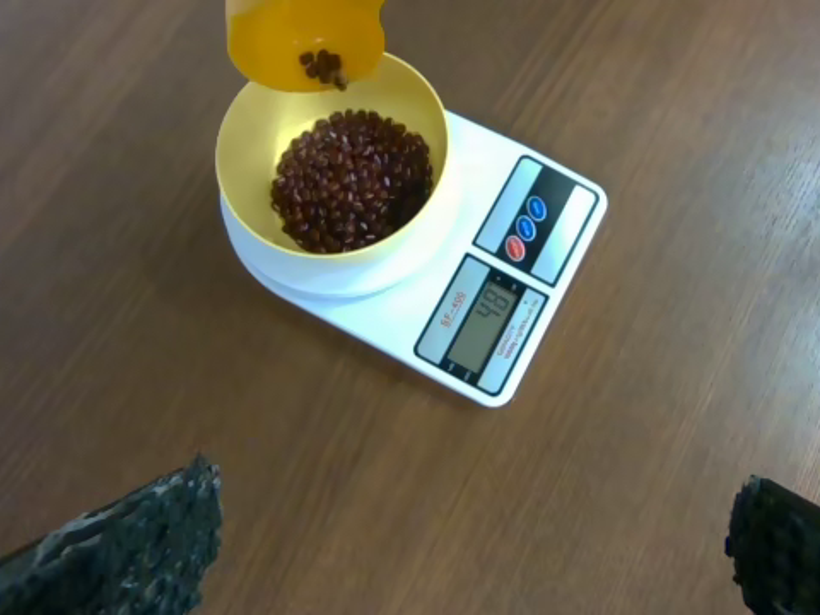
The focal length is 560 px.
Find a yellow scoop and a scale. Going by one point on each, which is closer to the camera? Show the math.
Yellow scoop: at (275, 28), depth: about 22.5 cm
Scale: at (458, 322), depth: about 32.3 cm
Comparison: 22.5 < 32.3
Closer to the camera: yellow scoop
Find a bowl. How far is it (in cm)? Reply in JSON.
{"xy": [269, 117], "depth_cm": 30.6}
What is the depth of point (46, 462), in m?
0.328
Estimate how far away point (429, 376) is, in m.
0.318
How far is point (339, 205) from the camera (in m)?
0.309
